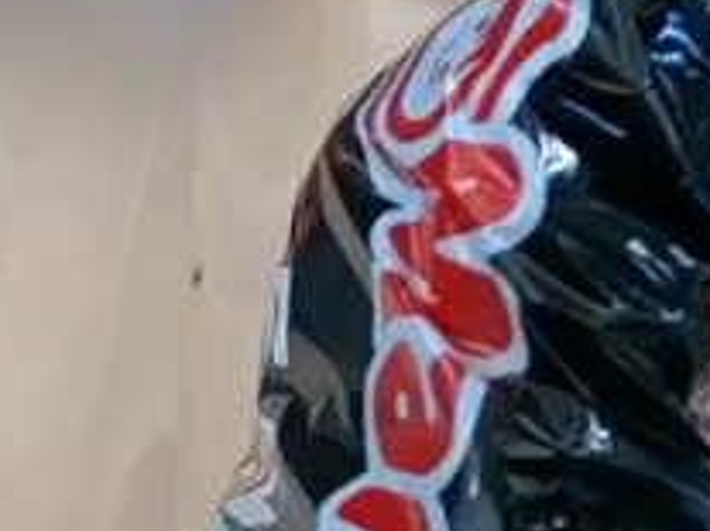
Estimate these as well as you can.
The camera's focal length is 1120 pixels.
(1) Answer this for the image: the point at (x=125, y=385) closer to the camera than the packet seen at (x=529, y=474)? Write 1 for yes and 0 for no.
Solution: 0
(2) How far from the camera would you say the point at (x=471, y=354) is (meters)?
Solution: Roughly 0.08 m.
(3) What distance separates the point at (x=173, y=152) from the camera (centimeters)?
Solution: Maybe 30 cm.
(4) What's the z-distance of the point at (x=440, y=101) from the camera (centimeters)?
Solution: Looks like 9 cm.
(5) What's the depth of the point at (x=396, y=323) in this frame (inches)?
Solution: Estimated at 3 in.
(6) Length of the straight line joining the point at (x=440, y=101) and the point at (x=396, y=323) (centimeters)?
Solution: Around 2 cm.
